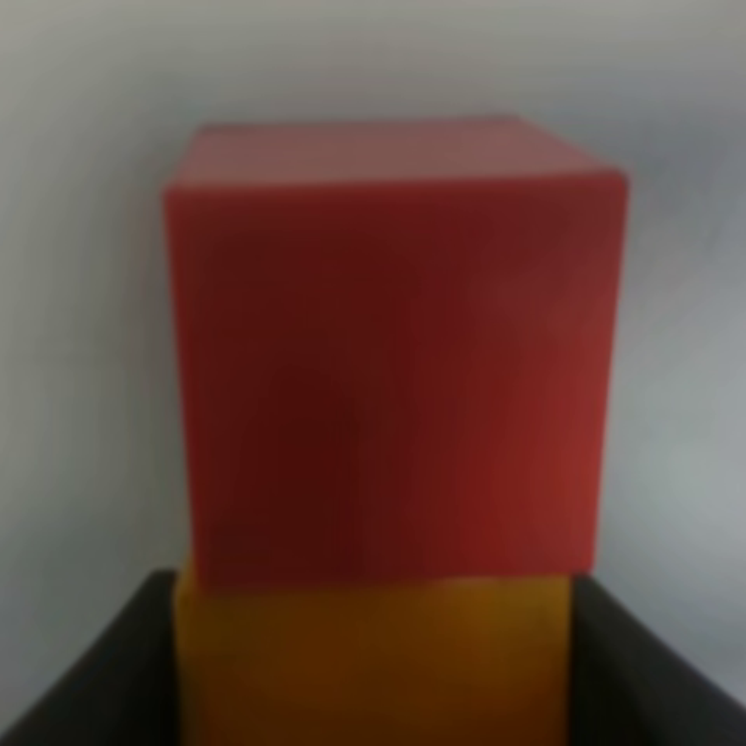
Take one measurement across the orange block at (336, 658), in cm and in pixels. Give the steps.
True size ≈ 4.3 cm
Opposite edges: (176, 658), (568, 658)
Apparent size = 568 − 176 = 392 px
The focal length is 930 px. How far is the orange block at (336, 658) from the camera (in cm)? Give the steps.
Distance from the camera = focal length × true size / apparent size = 930 × 4.3 / 392 = 10.2 cm
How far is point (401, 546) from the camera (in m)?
0.10
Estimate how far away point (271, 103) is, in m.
0.11
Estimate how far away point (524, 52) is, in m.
0.11
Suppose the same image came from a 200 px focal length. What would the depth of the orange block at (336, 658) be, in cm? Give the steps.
Distance from the camera = focal length × true size / apparent size = 200 × 4.3 / 392 = 2.2 cm
